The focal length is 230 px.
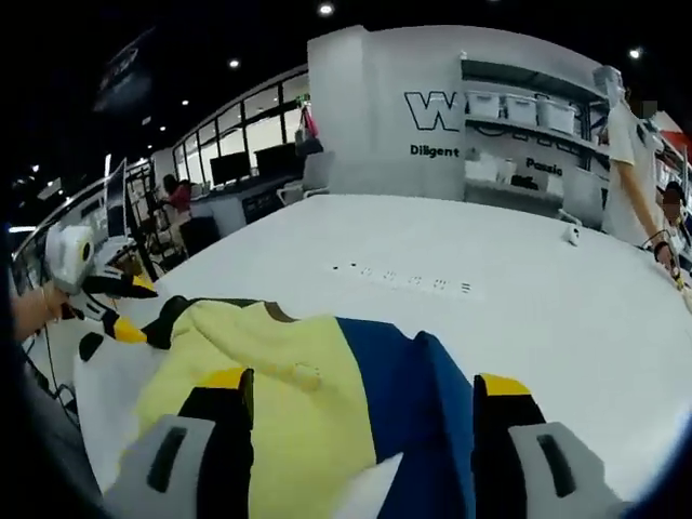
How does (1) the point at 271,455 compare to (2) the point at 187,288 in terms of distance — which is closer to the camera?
(1) the point at 271,455

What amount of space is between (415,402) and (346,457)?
0.075 meters

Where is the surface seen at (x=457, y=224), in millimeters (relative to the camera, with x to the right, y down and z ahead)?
(273, -130, 584)

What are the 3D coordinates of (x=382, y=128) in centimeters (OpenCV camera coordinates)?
(24.8, -157.0, 214.2)

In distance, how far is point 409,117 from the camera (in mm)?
2005

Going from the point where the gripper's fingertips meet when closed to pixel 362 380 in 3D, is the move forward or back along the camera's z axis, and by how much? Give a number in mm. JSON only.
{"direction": "forward", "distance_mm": 73}

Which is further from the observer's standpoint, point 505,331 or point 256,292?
point 256,292

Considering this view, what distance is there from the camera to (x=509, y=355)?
211 mm

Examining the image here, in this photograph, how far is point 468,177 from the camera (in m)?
1.574

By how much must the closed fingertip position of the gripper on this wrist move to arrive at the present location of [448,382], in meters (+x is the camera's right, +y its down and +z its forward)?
(0.064, 0.039, 0.040)

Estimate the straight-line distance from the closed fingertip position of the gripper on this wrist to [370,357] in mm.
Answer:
102

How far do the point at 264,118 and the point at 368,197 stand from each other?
3582 mm

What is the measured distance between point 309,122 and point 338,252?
92.11 inches

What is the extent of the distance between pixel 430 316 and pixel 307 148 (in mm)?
2461

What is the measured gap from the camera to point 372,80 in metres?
1.836

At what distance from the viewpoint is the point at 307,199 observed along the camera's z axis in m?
0.985

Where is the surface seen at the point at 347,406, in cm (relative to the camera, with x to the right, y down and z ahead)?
(-1.1, 12.0, 17.8)

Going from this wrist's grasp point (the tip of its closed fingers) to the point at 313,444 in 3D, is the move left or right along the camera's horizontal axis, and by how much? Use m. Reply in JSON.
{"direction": "left", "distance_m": 0.051}

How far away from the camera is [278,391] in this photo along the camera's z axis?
0.198 metres

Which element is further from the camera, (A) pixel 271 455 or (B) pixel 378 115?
(B) pixel 378 115

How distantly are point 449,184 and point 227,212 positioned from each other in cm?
233.1

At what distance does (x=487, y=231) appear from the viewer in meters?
0.526

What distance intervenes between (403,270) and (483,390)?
32.1 cm

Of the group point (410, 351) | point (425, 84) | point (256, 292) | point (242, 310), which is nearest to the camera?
point (410, 351)

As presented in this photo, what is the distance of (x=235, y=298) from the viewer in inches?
13.20

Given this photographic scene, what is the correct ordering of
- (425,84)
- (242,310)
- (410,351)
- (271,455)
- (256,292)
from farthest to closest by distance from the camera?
(425,84)
(256,292)
(242,310)
(410,351)
(271,455)

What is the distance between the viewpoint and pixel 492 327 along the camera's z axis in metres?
0.254
